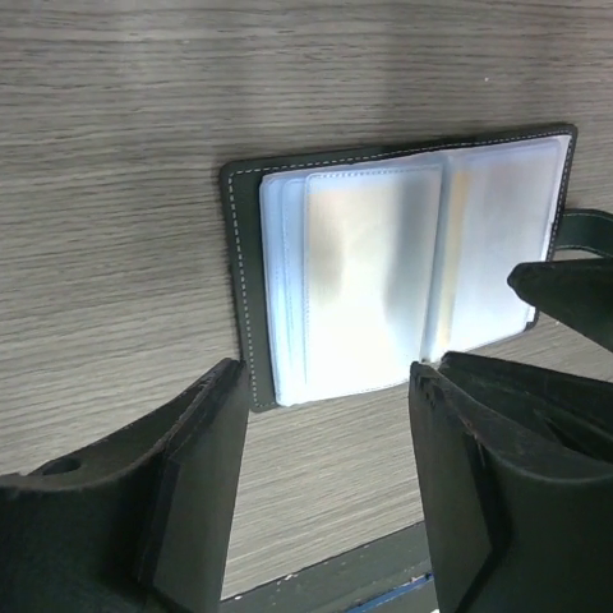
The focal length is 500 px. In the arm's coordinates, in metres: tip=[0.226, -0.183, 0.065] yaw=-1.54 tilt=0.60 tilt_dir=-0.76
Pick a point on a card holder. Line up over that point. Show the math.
Card holder: pixel (401, 273)
Going straight down, the gripper lands at: (274, 309)
Gap right in the image ≈ 0.054 m
Gap up in the image ≈ 0.004 m
Image right, in the arm's axes = (cos(yaw), sin(yaw)) = (cos(-1.54), sin(-1.54)) = (0.031, -1.000)
Image up, in the arm's axes = (-sin(yaw), cos(yaw)) = (1.000, 0.031)
Move = gap right × image right + gap up × image up = 0.054 × (0.031, -1.000) + 0.004 × (1.000, 0.031) = (0.006, -0.054) m
New position = tip + move = (0.226, -0.183) + (0.006, -0.054) = (0.232, -0.237) m
Length of the move = √(0.006² + (-0.054)²) = 0.054 m
Already lined up (within 0.02 m)? 0.054 ≥ 0.02, so no
